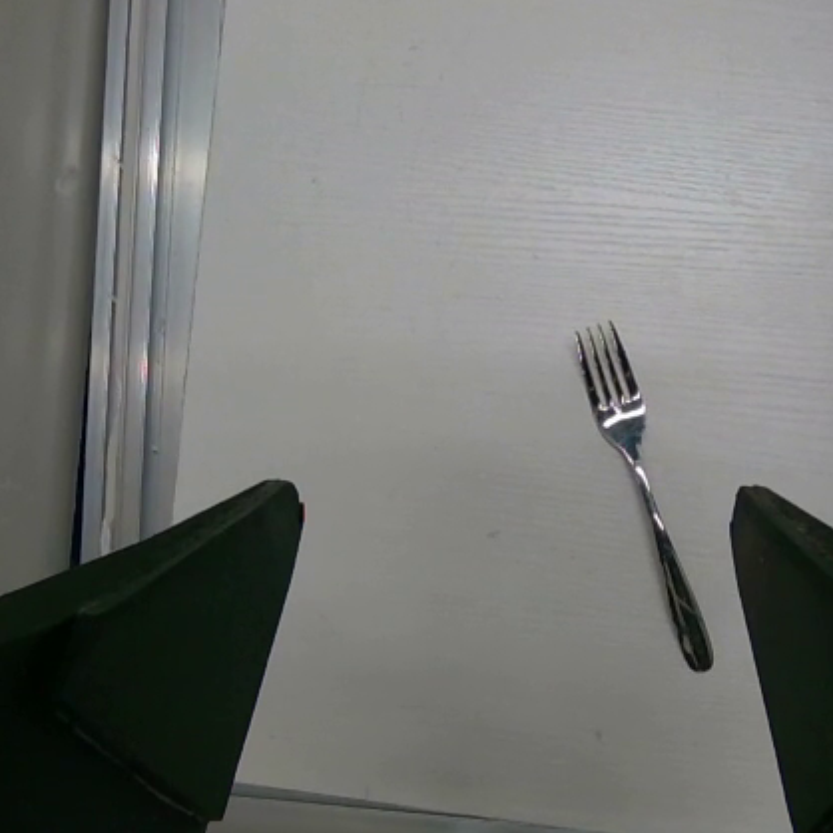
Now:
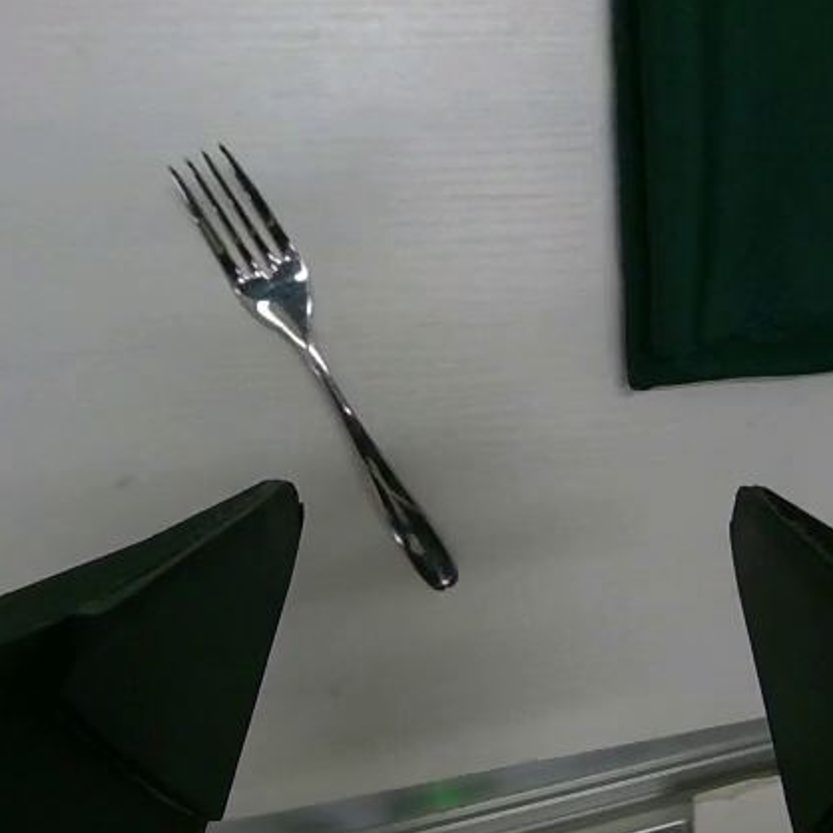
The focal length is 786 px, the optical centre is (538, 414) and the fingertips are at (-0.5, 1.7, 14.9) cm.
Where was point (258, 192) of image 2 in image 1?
[624, 354]
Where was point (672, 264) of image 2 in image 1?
out of view
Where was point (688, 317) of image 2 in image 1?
out of view
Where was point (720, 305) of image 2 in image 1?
out of view
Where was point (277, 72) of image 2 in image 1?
[651, 279]
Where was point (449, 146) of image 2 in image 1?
[759, 339]
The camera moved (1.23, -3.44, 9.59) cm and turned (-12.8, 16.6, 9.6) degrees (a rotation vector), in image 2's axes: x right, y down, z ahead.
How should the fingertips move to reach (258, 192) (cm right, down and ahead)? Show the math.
Same point in image 1: (624, 354)
Lens distortion: small
Corrected for the turn = (624, 354) rotated by (12.8, -16.6, -9.6) degrees = (366, 174)
Shift in x = 366 − 258 = 108 px
Pixels from centre = 366 − 538 = -172 px
Depth = (focal length × move right − pixels from centre × move ahead) ÷ shift = (786 × 1.23 − (-172) × 9.59) ÷ 108 = (966.78 − (-1649.48)) ÷ 108 = 2616.26 ÷ 108 = 24.2 cm
Right of the camera = (x − centre x) × depth ÷ focal length = (258 − 538) × 24.2 ÷ 786 = -8.6 cm
Down from the camera = (y − centre y) × depth ÷ focal length = (192 − 414) × 24.2 ÷ 786 = -6.8 cm
From the fingertips = (right, down, depth) − fingertips = (-8.6, -6.8, 24.2) − (-0.5, 1.7, 14.9) = (-8.1, -8.5, 9.3) cm
Between the fingers? no
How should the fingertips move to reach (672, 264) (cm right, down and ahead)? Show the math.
Same point in image 1: out of view, so can't triangulate
Depth ≈ 26.9 cm
Right of the camera = (x − centre x) × depth ÷ focal length = (672 − 538) × 26.9 ÷ 786 = 4.6 cm
Down from the camera = (y − centre y) × depth ÷ focal length = (264 − 414) × 26.9 ÷ 786 = -5.1 cm
From the fingertips = (right, down, depth) − fingertips = (4.6, -5.1, 26.9) − (-0.5, 1.7, 14.9) = (5.1, -6.8, 12.0) cm
Between the fingers? no
